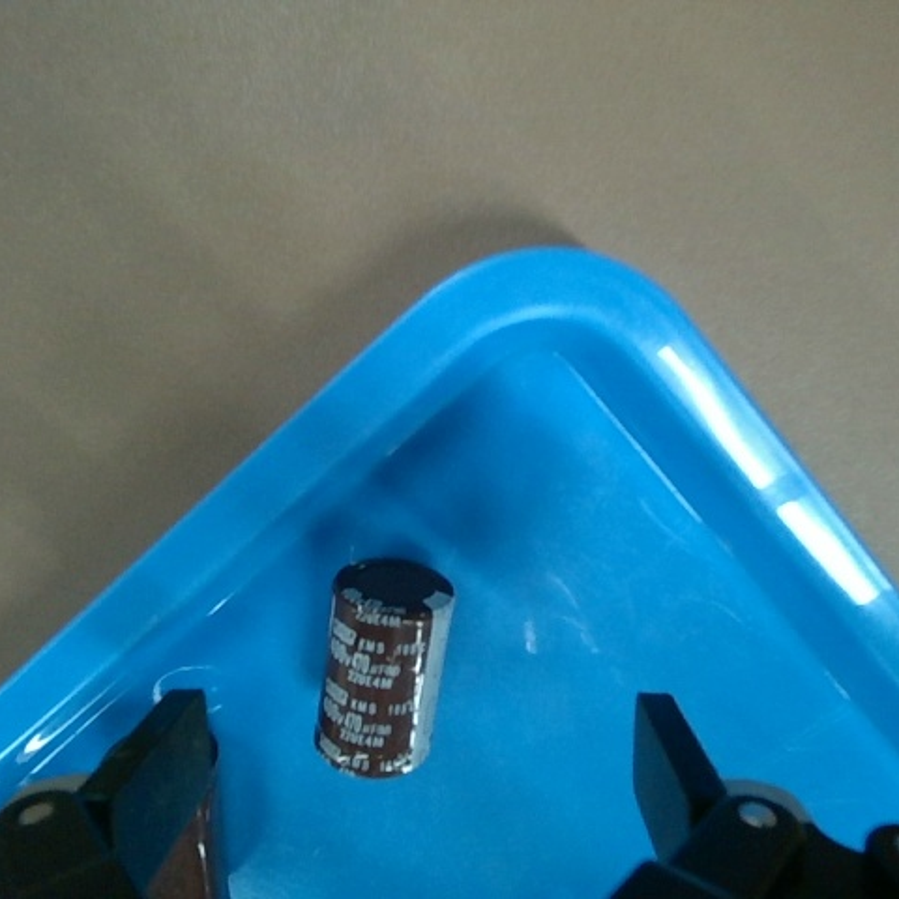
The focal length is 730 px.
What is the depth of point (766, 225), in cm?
16.9
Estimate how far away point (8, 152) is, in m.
0.161
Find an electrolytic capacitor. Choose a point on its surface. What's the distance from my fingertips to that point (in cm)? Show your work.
Where the fingertips would meet: pixel (421, 732), depth: about 16.4 cm
Electrolytic capacitor: pixel (381, 667), depth: about 16.5 cm
Ahead = object depth - fingertip depth = 16.5 - 16.4 = 0.1 cm
Right of the fingertips: about -0.9 cm
Down from the fingertips: about -1.4 cm
Straight-line distance = sqrt(ahead^2 + right^2 + down^2) = sqrt(0.1^2 + (-0.9)^2 + (-1.4)^2) = 1.7 cm
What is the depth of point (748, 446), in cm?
15.0
